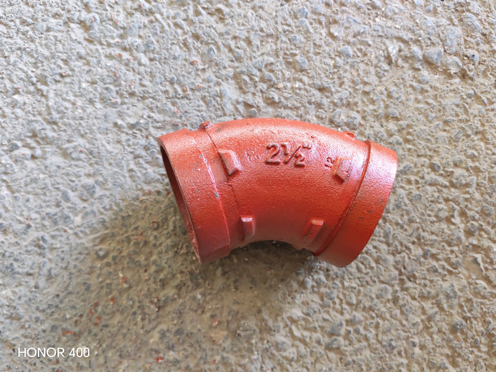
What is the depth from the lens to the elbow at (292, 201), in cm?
22.5
